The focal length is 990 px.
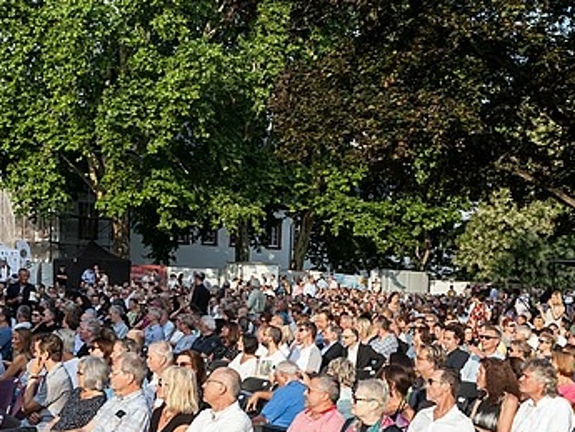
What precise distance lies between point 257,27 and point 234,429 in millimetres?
24305

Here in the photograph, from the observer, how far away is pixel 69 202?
31032 mm

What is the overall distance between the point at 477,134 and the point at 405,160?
130 centimetres

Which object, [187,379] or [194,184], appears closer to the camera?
[187,379]

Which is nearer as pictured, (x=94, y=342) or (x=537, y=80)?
(x=94, y=342)

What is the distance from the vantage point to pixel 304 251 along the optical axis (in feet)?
132

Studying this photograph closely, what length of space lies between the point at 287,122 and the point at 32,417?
436 inches

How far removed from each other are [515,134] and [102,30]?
13.5 meters

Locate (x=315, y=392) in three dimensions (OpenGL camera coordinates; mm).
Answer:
(173, -1084, -5996)

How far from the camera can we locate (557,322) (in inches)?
567

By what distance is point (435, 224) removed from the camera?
42.3 metres

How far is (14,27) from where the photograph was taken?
28759 millimetres

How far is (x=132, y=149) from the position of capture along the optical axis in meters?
28.1

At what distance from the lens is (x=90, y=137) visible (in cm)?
2856

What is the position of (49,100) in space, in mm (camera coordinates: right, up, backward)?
(-6893, 3304, -28577)

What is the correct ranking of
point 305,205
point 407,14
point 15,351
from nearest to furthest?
point 15,351, point 407,14, point 305,205

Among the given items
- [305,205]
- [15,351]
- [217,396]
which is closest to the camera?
[217,396]

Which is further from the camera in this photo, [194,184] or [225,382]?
[194,184]

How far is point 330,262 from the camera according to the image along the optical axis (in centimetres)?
4674

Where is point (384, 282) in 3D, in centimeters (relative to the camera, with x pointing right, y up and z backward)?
(370, -259, -3815)

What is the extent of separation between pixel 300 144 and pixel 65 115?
12.3m

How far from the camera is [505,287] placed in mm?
40972

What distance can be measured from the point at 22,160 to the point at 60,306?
1567 cm
